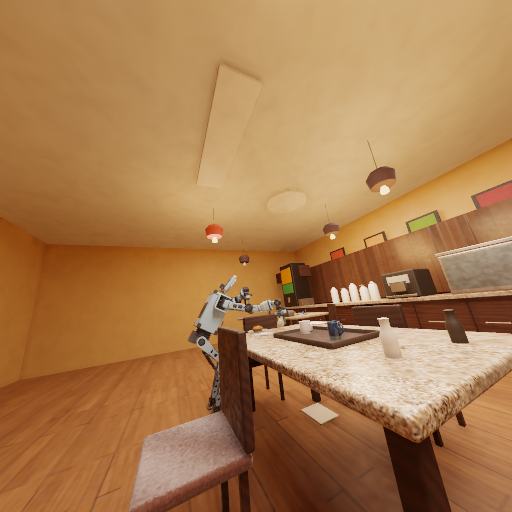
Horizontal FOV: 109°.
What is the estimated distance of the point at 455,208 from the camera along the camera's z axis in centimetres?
367.5

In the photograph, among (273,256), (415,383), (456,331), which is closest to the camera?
(415,383)

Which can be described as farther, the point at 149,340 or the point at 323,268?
the point at 323,268

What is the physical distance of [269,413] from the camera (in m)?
1.817

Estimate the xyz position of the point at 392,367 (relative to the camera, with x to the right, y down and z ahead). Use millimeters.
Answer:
(477, 390, 637)

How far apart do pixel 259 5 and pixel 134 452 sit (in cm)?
371.6

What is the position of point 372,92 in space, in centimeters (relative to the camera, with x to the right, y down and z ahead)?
(136.9, -192.1, 214.1)

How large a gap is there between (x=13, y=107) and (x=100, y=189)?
4.493 feet

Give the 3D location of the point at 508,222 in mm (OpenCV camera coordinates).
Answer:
(4136, -549, 2985)

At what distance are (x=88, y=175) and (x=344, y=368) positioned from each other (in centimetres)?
406.7

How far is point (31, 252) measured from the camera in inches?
175.91

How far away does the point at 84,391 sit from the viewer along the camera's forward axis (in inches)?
117.74

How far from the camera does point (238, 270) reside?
7.116m

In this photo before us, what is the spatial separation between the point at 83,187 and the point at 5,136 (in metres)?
0.974

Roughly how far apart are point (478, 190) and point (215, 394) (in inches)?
218.97

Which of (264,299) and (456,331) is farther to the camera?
(264,299)

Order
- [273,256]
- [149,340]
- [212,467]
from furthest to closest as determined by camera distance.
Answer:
[273,256]
[149,340]
[212,467]

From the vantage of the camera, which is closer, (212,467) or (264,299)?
(212,467)

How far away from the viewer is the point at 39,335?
4483 mm

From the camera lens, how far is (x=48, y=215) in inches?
148.60

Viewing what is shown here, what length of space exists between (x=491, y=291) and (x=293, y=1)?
3.772 metres

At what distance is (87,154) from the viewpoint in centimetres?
252.2

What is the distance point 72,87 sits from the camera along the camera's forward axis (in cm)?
179.9
